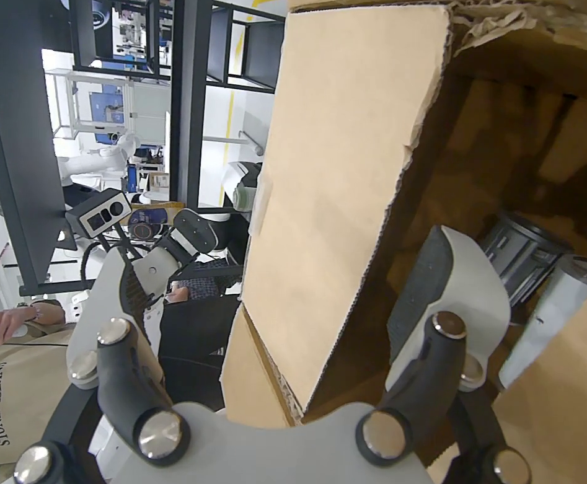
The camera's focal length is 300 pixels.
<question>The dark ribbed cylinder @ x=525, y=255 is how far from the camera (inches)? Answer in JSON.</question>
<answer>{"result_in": 7}</answer>
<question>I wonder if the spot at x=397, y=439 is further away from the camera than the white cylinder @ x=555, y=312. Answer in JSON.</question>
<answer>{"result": false}</answer>
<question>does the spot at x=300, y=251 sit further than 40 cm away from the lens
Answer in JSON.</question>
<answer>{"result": false}</answer>
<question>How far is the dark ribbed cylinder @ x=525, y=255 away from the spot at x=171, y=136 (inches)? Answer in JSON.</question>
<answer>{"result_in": 33}</answer>
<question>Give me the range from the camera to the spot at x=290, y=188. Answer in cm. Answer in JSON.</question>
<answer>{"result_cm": 18}</answer>
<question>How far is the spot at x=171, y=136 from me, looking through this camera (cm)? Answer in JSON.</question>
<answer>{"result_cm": 79}</answer>
